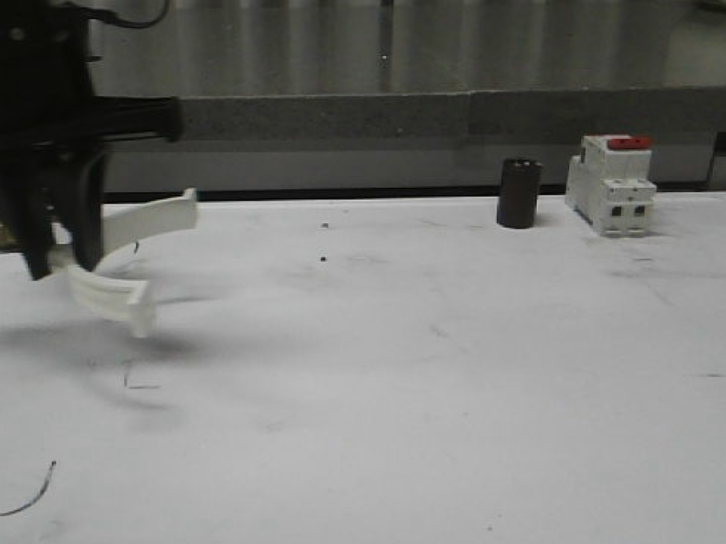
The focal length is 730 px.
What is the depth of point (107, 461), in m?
0.35
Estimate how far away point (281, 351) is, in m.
0.43
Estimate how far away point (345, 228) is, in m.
0.60
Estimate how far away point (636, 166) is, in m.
0.56
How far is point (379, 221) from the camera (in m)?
0.62
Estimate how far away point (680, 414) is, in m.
0.38
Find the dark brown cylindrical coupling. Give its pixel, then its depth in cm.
(519, 194), 57.7 cm
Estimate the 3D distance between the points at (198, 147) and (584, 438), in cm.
41.1
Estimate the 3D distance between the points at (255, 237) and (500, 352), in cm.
23.3
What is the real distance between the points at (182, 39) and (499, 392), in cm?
99.7
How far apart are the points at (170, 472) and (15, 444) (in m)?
0.08
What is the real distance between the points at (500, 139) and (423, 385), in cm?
31.9
